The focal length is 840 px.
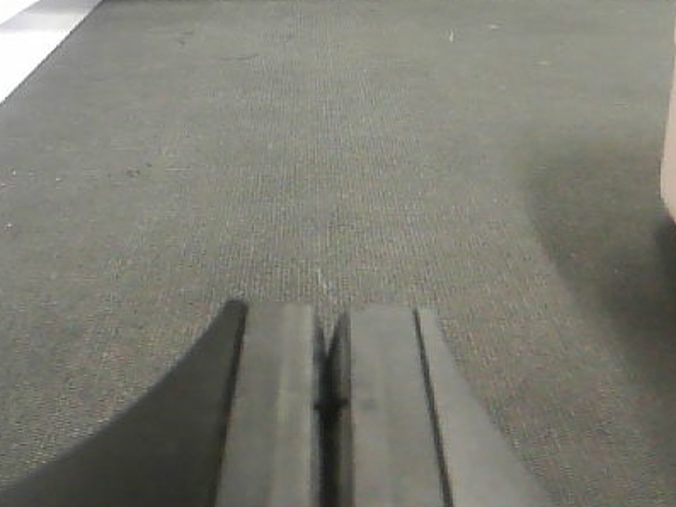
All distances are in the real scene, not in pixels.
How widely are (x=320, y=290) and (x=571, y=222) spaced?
0.157 meters

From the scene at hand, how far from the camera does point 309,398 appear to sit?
0.297 ft

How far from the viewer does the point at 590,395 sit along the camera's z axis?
33.1 cm

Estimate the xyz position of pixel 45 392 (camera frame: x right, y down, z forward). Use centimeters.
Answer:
(-11.5, 5.4, 33.1)

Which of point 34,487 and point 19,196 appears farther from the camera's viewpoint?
point 19,196

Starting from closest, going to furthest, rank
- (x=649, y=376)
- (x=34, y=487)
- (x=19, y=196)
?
(x=34, y=487), (x=649, y=376), (x=19, y=196)

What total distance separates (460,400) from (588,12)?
87.2cm

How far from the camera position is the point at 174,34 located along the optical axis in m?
0.796

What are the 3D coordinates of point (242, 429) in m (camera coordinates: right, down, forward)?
(-0.010, 0.017, 0.085)

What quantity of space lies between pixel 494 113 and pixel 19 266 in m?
0.360

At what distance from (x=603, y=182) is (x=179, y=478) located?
1.541ft

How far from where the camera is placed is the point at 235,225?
1.490 ft

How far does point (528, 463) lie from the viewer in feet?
0.996

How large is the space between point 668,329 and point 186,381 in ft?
1.055

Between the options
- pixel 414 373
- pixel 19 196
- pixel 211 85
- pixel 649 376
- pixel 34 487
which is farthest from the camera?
pixel 211 85

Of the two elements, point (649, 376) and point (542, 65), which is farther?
point (542, 65)

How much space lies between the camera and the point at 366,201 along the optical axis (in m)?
0.481

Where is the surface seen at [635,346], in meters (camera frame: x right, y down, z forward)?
(0.124, 0.038, 0.362)

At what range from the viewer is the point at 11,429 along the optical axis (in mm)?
325

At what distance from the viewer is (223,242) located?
43.7 cm

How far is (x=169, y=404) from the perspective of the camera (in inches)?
3.47

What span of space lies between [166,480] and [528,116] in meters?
0.574

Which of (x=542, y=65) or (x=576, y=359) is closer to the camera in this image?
(x=576, y=359)
